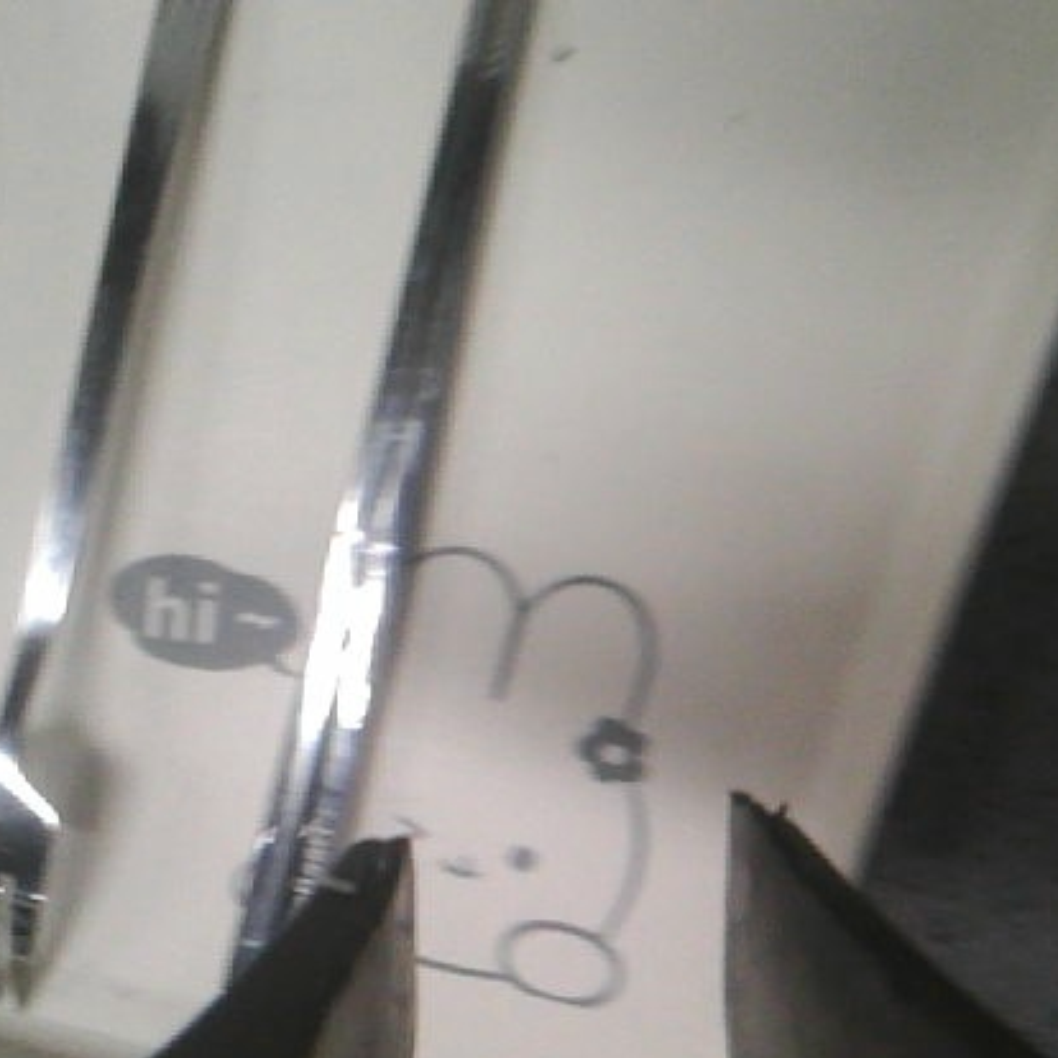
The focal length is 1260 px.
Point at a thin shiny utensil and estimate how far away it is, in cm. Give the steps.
Location: (382, 512)
Opposite edges: (353, 479), (422, 497)
Span in pixels = √((422 − 353)² + (497 − 479)²) = 71 px
Physical span ≈ 1.2 cm
Distance from the camera = focal length × physical span ÷ span in pixels = 1260 × 1.2 ÷ 71 = 21.3 cm
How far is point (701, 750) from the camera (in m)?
0.204
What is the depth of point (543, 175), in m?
0.192
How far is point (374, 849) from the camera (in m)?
0.111
